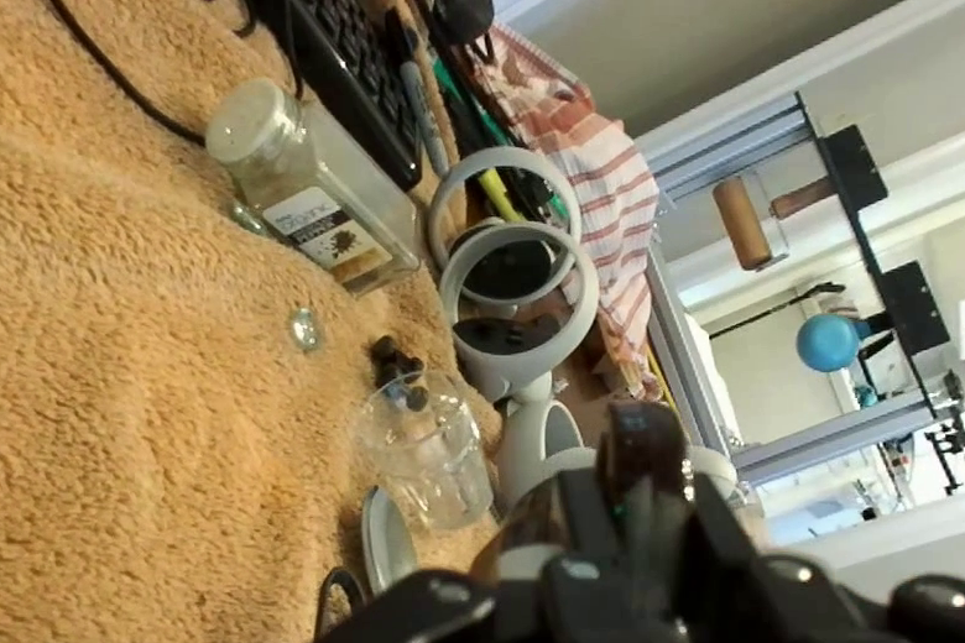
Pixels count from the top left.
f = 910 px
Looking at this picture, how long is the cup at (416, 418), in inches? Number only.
2.9

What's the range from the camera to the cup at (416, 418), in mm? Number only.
405

